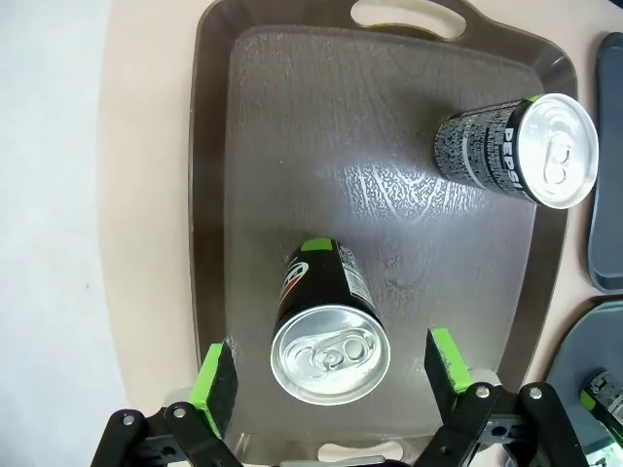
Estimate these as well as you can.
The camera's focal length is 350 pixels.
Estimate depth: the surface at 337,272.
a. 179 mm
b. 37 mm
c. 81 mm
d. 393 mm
a. 179 mm
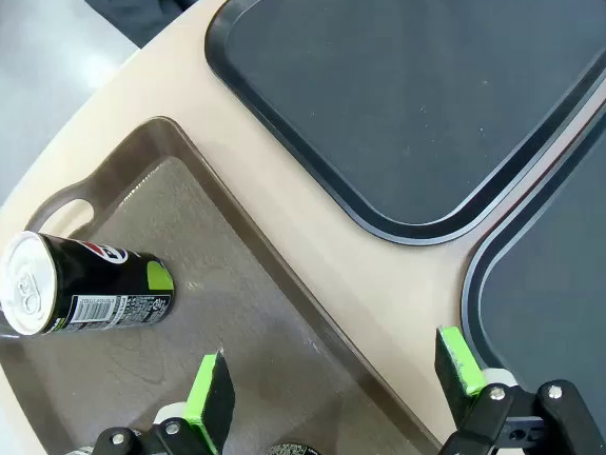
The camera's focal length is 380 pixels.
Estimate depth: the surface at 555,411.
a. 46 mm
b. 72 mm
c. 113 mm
b. 72 mm
